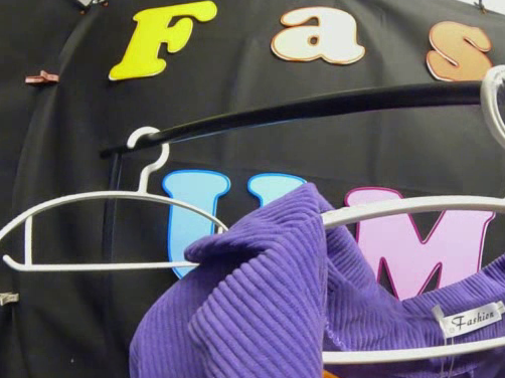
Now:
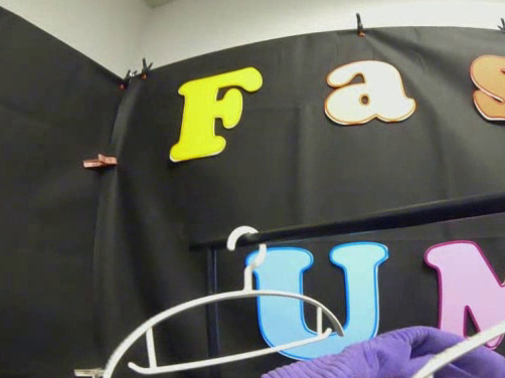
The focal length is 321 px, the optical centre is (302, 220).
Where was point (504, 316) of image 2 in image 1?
[421, 277]
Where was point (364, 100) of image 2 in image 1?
[313, 40]
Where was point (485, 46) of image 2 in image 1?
[453, 15]
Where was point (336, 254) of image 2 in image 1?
[254, 183]
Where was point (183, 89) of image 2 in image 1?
[138, 16]
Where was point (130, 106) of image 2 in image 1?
[84, 29]
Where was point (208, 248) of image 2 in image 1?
[116, 153]
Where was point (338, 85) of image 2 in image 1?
[290, 25]
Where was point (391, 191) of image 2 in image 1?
[319, 129]
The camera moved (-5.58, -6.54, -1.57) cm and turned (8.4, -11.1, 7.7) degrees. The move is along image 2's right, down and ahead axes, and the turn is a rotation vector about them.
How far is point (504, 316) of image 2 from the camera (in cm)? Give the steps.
In image 1: (421, 277)
Lens distortion: too large to triangulate
Depth by eye ≈ 56.7 cm
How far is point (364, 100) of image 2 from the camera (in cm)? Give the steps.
In image 1: (313, 40)
Lens distortion: too large to triangulate
Depth by eye ≈ 78.8 cm
